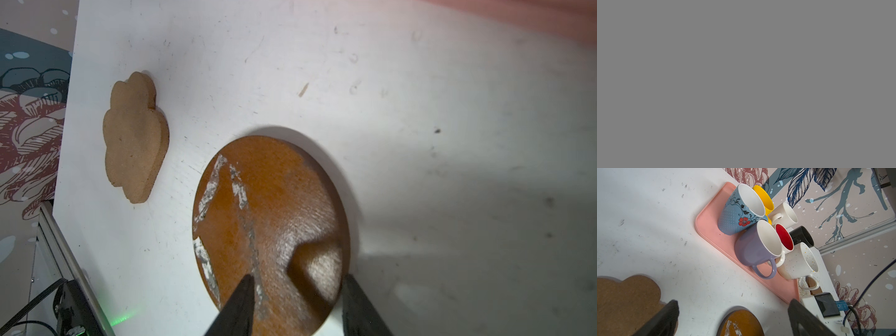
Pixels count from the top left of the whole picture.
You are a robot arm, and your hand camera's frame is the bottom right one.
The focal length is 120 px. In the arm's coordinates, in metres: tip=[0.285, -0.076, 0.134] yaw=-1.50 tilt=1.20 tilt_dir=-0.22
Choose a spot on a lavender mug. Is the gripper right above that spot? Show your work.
Lavender mug: at (756, 247)
Going straight down, the gripper lands at: (681, 317)
Error right in the picture ≈ 0.102 m
Error up in the picture ≈ 0.115 m
Picture right, in the arm's axes = (cos(yaw), sin(yaw)) = (cos(-1.50), sin(-1.50)) = (0.071, -0.997)
Picture up, in the arm's axes = (-sin(yaw), cos(yaw)) = (0.997, 0.071)
Move = error right * picture right + error up * picture up = 0.102 * (0.071, -0.997) + 0.115 * (0.997, 0.071) = (0.122, -0.094) m
New position = tip + move = (0.285, -0.076) + (0.122, -0.094) = (0.407, -0.170) m
Distance to move = sqrt(0.122^2 + (-0.094)^2) = 0.154 m
Lined up (within 0.02 m)? 0.154 >= 0.02, so no
